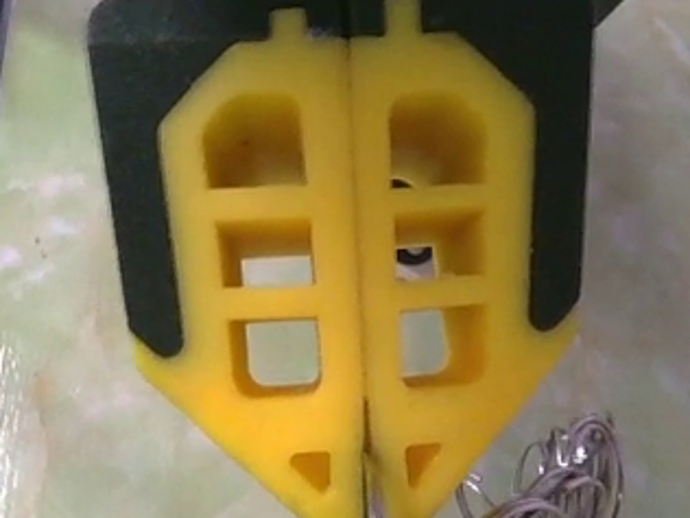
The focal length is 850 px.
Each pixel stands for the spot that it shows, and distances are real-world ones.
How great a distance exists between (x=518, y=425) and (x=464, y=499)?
31 millimetres

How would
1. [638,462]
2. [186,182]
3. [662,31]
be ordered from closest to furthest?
1. [186,182]
2. [638,462]
3. [662,31]

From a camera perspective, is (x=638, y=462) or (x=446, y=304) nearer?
(x=446, y=304)

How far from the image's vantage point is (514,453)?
26.2 cm

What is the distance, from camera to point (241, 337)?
98mm

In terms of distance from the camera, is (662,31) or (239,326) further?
(662,31)

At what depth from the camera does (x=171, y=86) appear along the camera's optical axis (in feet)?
0.29

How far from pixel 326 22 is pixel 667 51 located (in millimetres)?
305

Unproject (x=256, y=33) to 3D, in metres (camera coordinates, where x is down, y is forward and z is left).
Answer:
(-0.023, 0.087, 0.009)

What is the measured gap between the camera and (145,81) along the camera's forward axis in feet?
0.28

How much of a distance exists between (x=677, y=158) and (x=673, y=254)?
0.04 m

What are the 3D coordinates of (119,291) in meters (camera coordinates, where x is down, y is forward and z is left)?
(0.010, 0.275, 0.072)

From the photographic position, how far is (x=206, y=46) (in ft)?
0.28

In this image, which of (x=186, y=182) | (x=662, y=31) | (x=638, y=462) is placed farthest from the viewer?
(x=662, y=31)

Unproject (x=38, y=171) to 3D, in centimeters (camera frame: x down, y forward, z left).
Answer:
(-3.0, 29.4, 10.5)

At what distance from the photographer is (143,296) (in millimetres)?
92

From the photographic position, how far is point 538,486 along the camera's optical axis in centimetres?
25.4

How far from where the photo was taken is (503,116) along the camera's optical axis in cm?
9.0

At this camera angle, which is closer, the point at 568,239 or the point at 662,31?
the point at 568,239

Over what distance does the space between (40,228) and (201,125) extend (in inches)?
8.38

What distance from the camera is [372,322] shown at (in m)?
0.10

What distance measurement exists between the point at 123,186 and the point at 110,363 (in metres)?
0.18

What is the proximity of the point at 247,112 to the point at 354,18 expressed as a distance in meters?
0.01
